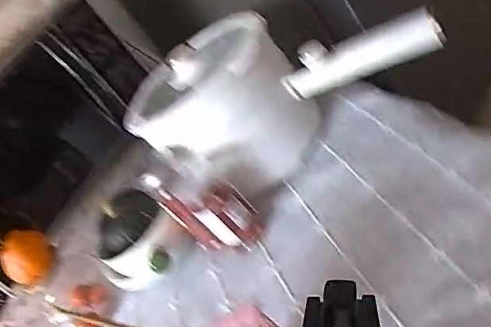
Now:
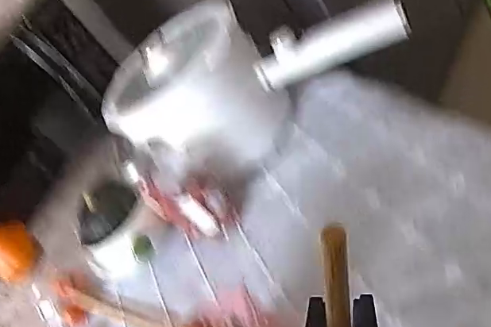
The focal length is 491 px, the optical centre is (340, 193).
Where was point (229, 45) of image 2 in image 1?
[257, 54]
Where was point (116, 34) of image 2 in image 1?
[146, 43]
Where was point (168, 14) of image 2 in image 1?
[199, 26]
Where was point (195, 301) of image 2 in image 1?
[211, 317]
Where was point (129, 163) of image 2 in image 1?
[150, 171]
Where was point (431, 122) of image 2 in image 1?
[465, 139]
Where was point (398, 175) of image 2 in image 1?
[429, 193]
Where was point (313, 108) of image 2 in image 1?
[342, 122]
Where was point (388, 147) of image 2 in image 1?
[420, 164]
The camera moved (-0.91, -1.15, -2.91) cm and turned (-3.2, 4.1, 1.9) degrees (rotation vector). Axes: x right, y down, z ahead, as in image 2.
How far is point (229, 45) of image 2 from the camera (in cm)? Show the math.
Same point in image 1: (257, 54)
Lens distortion: too large to triangulate
Depth ~ 57.8 cm
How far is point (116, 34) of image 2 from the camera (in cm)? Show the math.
Same point in image 1: (146, 43)
Lens distortion: too large to triangulate
Depth ~ 108.6 cm
